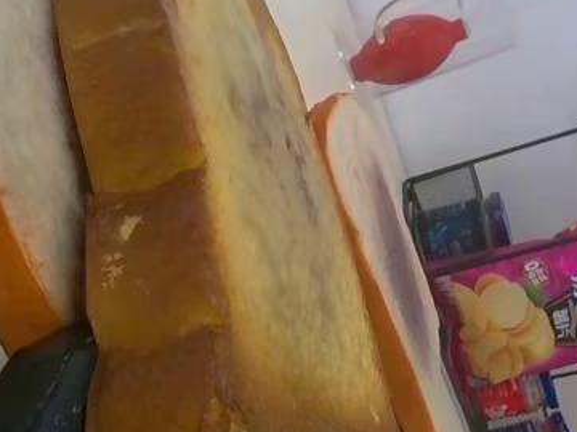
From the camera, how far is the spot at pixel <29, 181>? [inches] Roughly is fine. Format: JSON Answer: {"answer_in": 4}
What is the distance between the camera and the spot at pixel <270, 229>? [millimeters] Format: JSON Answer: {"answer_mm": 107}
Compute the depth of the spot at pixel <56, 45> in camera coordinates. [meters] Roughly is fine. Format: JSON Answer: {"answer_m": 0.11}
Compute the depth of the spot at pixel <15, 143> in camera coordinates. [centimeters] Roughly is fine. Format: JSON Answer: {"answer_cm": 9}
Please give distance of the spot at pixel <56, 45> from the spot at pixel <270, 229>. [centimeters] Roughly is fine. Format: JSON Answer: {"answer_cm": 5}
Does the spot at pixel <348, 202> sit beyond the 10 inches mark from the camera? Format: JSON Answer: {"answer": false}
